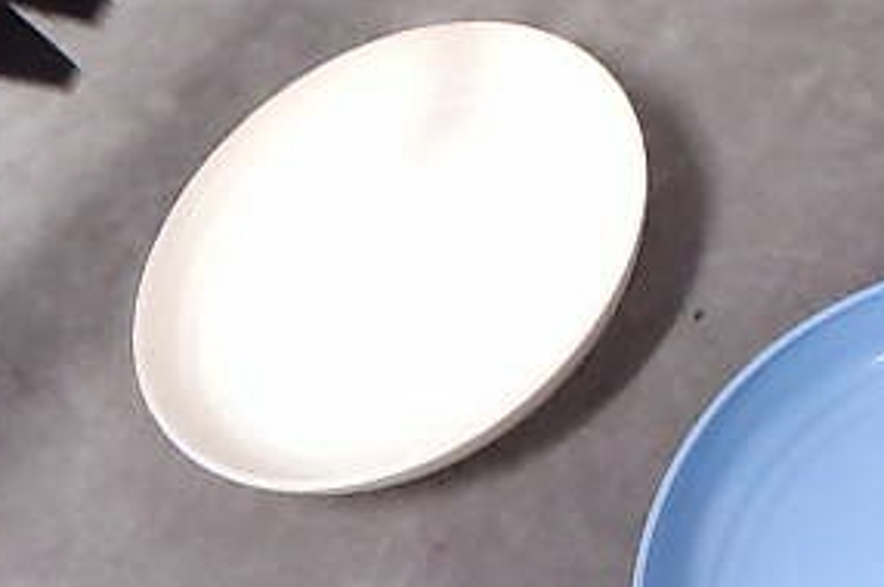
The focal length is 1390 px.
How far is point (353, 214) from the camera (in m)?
0.53
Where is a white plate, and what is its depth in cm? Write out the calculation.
Position in the image: (400, 257)
Edges: (191, 463), (595, 59)
Size in the image = √((595 - 191)² + (463 - 59)²) = 571 px
True size ≈ 19.6 cm
Depth = focal length × true size / size in the image = 1390 × 19.6 / 571 = 47.7 cm
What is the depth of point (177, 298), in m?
0.52
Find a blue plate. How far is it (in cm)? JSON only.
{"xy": [860, 542], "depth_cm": 36.8}
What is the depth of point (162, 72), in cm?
65.1
